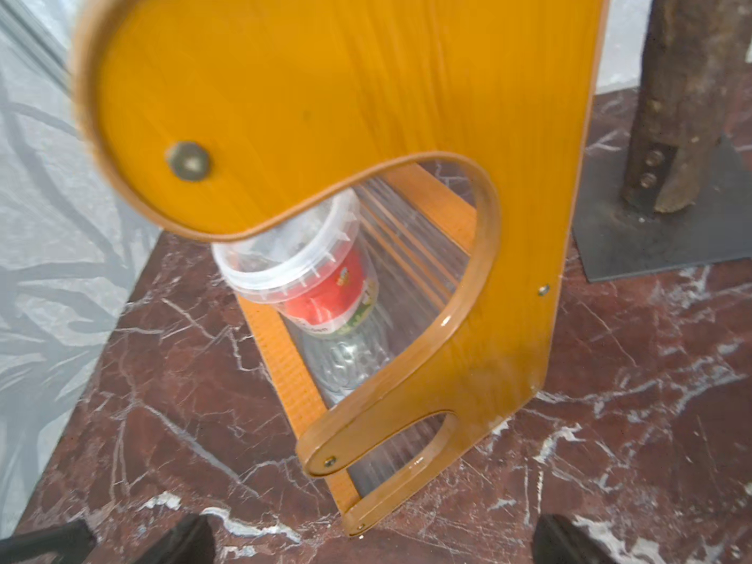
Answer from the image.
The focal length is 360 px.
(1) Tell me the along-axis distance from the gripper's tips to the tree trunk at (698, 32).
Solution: 198 mm.
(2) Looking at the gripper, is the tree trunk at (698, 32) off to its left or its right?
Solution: Right.
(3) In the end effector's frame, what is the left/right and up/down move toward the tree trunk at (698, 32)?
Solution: 189 mm right; 136 mm up.
